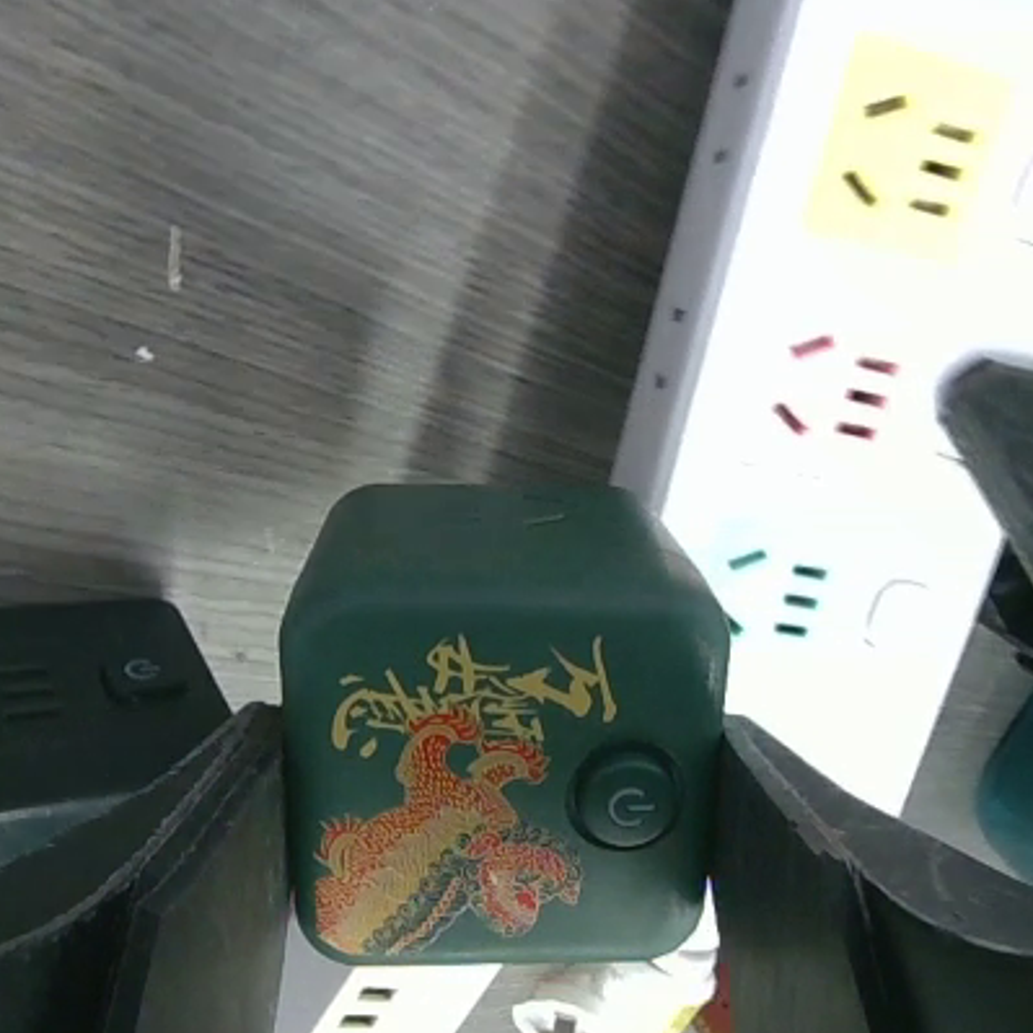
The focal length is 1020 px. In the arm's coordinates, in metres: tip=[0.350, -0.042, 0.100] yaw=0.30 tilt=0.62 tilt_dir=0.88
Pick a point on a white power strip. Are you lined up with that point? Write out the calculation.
White power strip: pixel (928, 148)
Spot straight below the gripper: (502, 720)
Error right in the image: about 0.100 m
Error up in the image: about 0.069 m
Image right, in the arm's axes = (cos(yaw), sin(yaw)) = (cos(0.30), sin(0.30)) = (0.955, 0.296)
Image up, in the arm's axes = (-sin(yaw), cos(yaw)) = (-0.296, 0.955)
Move = error right * image right + error up * image up = 0.100 * (0.955, 0.296) + 0.069 * (-0.296, 0.955) = (0.075, 0.095) m
New position = tip + move = (0.350, -0.042) + (0.075, 0.095) = (0.425, 0.053) m
Length of the move = sqrt(0.075^2 + 0.095^2) = 0.121 m
Lined up (within 0.02 m)? 0.121 >= 0.02, so no
